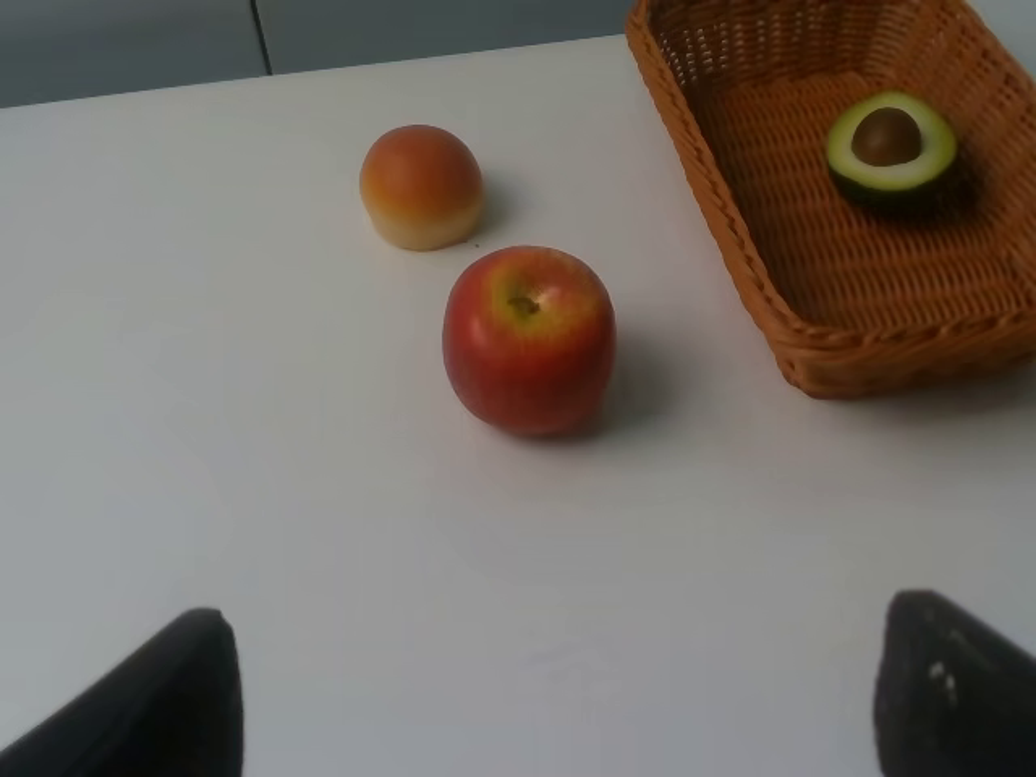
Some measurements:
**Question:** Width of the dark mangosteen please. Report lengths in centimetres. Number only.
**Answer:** no dark mangosteen visible

**Question:** Where in the image do you see a small round bun, and how far from the camera (in centimetres)?
**Answer:** (x=421, y=186), 52.4 centimetres

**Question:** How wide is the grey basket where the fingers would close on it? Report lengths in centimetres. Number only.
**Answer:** no grey basket in view

**Question:** Width of the apple greater than 10 centimetres?
**Answer:** no

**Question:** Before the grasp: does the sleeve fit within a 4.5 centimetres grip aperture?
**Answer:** sleeve not found

